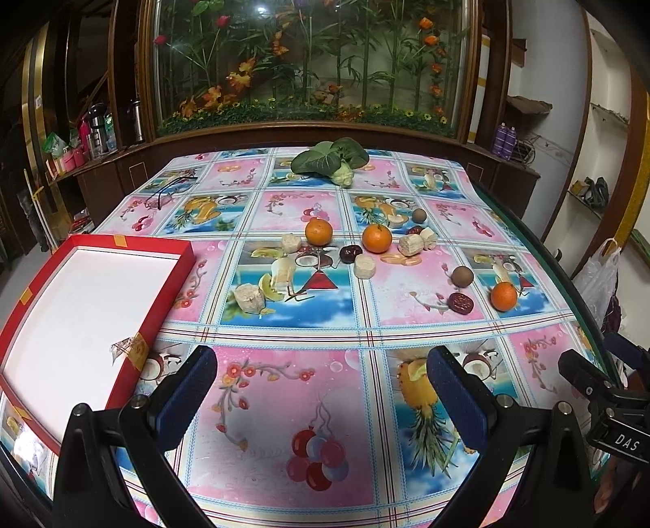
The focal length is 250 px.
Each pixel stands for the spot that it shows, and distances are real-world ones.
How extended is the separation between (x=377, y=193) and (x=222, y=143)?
105.8 cm

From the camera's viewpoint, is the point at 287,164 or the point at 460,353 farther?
the point at 287,164

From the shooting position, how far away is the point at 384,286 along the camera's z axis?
25.5 cm

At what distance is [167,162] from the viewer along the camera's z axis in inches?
44.42

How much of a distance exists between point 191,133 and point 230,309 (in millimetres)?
1288

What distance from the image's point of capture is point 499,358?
0.19 metres

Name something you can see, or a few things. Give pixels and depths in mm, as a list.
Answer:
- oranges (377,238): 277 mm
- red box (170,284): 215 mm
- tablecloth (284,406): 161 mm

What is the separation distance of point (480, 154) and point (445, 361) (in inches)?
59.27

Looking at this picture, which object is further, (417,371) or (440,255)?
(440,255)

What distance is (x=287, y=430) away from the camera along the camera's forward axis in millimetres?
147

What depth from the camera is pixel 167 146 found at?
106.3 centimetres

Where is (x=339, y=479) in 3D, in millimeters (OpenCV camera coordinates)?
(11, 133, 121)

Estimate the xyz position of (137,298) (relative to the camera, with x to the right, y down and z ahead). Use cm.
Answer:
(-19.8, 2.6, 21.5)

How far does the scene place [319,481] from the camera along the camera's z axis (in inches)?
4.73

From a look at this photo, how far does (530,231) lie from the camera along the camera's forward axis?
14.33 inches

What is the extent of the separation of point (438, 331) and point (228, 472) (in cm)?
21.2

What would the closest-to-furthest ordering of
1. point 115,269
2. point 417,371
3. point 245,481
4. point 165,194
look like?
point 245,481 < point 417,371 < point 115,269 < point 165,194

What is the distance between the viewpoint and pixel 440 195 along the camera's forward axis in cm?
45.2
